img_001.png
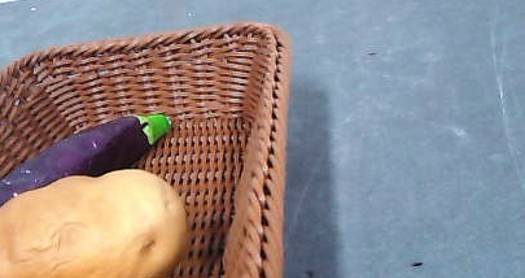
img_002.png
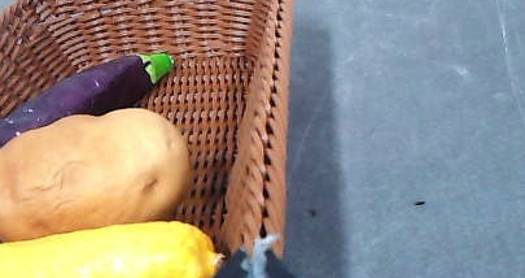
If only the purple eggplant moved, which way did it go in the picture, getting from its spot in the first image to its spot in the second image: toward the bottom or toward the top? toward the top
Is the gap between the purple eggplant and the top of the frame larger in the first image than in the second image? yes
